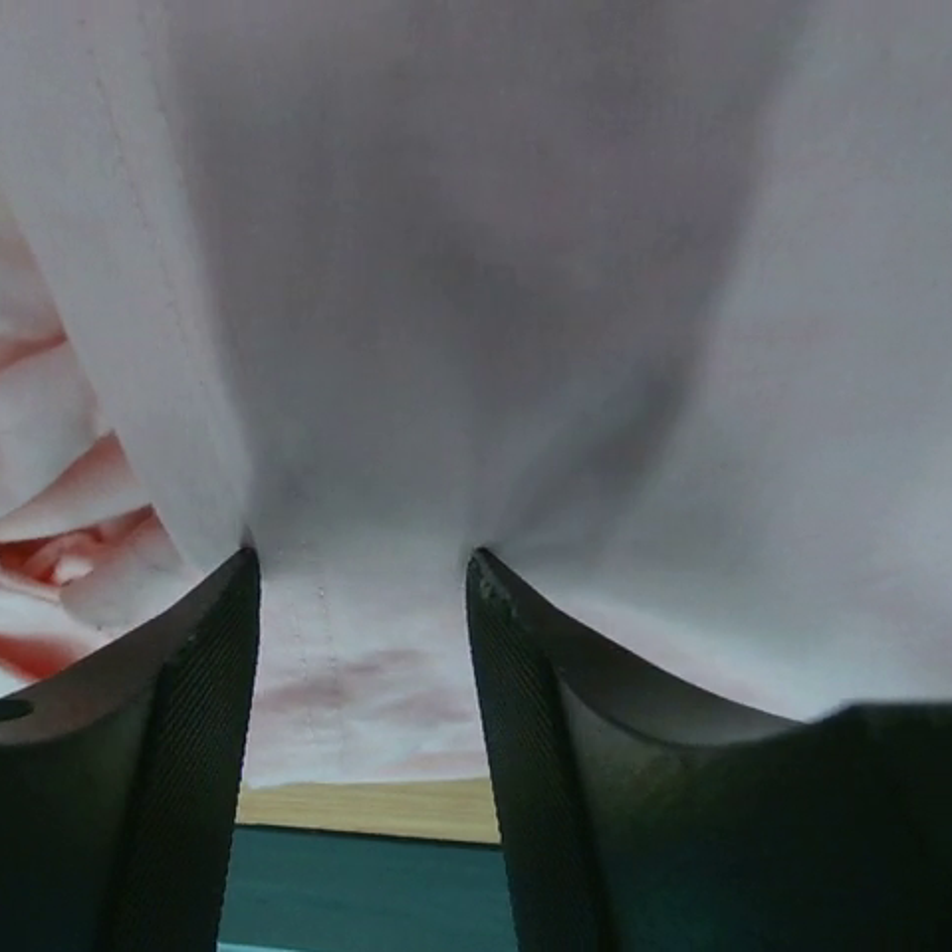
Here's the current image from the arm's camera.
How far away along the pointing direction is the pink cloth at (623,296) from the gripper fingertips, in cm? 0.5 centimetres
Relative to the hand, does the pink cloth at (623,296) fall on the left or right? right
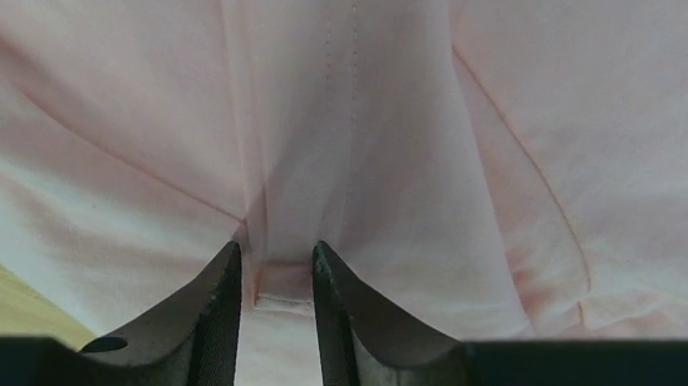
How far away along the pointing direction is the pink cloth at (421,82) from the gripper fingertips, in cm? 2.2 centimetres
Relative to the hand, does the pink cloth fall on the left or right? right
